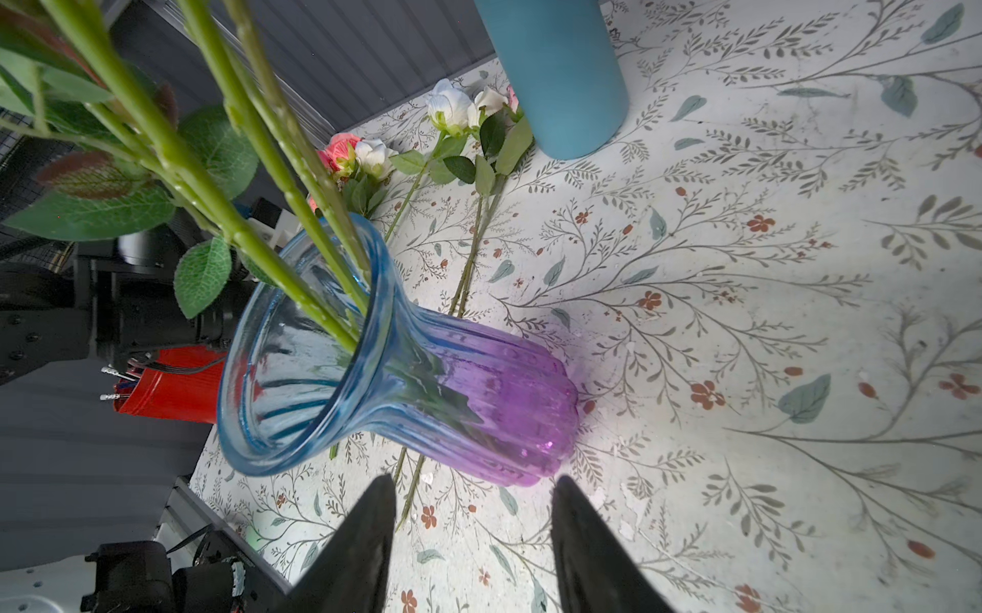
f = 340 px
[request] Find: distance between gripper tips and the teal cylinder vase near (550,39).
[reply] around 309 mm
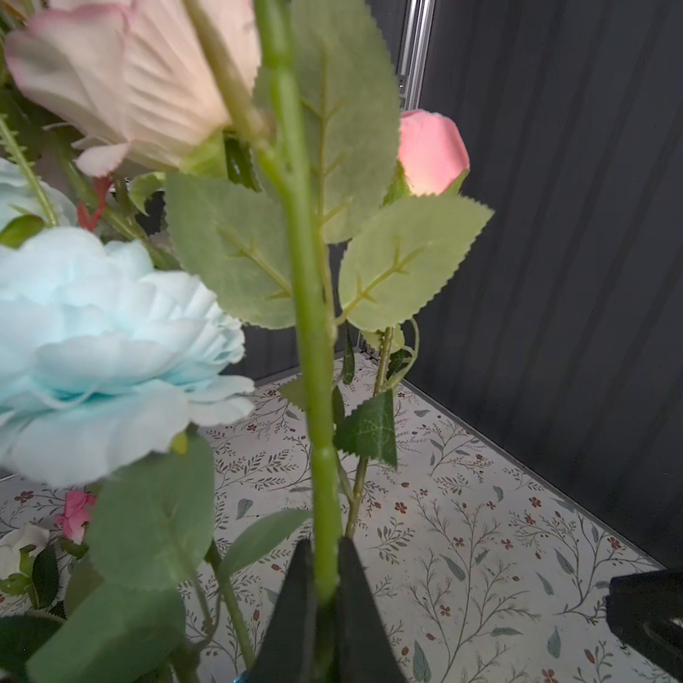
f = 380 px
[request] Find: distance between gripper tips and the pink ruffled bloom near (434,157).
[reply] around 161 mm
